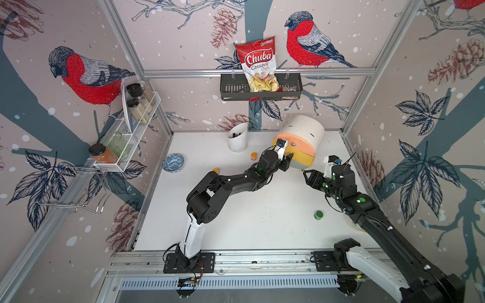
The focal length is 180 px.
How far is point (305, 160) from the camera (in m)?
0.906
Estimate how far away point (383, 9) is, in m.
0.765
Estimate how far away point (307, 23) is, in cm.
80.5
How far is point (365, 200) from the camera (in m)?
0.553
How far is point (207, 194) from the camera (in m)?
0.566
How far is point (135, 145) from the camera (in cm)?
74.0
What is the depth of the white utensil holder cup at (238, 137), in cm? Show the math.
Actual span ≈ 16.8 cm
Opposite edges: (238, 123), (238, 151)
Apparent span = 151 - 123 = 28 px
Depth = focal length * actual span / apparent span = 180 * 16.8 / 28 = 108.0 cm
